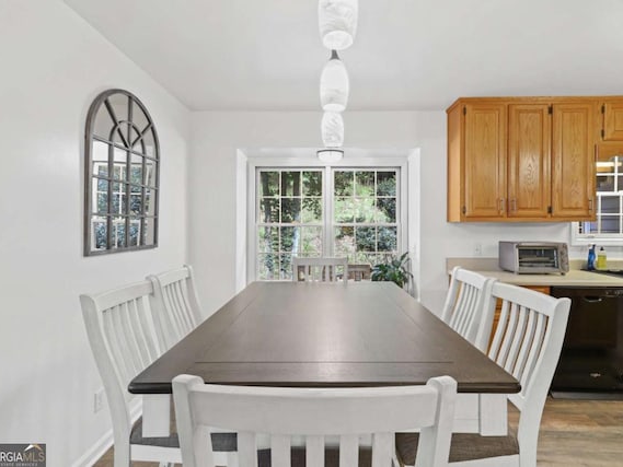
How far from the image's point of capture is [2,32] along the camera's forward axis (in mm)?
1584

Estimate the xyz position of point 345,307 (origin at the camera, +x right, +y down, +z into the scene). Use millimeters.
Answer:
(166, 360, 1903)

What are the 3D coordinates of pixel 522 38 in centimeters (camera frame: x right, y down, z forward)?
(121, -111, 221)

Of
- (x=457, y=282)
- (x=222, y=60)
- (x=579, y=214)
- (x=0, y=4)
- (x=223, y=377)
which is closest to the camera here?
(x=223, y=377)

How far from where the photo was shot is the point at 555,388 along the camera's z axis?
2856 millimetres

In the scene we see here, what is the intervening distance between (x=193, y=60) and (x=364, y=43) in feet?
3.66

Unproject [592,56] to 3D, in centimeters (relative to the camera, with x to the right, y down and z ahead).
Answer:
(178, -112, 243)

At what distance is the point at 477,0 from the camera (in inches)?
72.3

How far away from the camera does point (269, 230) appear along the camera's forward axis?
14.0ft

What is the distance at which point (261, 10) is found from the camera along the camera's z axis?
6.41 feet

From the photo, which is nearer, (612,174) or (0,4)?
(0,4)

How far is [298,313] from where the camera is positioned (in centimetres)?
178

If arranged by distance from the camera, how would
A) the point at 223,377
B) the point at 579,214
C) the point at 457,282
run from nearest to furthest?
the point at 223,377 → the point at 457,282 → the point at 579,214

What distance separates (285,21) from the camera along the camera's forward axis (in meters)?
2.04

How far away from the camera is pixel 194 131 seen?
370 cm

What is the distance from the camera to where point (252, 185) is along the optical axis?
423 cm

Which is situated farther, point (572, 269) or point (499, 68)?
point (572, 269)

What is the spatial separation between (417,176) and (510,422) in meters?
2.13

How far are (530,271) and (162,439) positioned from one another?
2.86 m

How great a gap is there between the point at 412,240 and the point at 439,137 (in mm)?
1022

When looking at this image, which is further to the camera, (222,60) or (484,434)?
(222,60)

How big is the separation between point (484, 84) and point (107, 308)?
288 cm

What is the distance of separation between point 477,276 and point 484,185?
161 centimetres
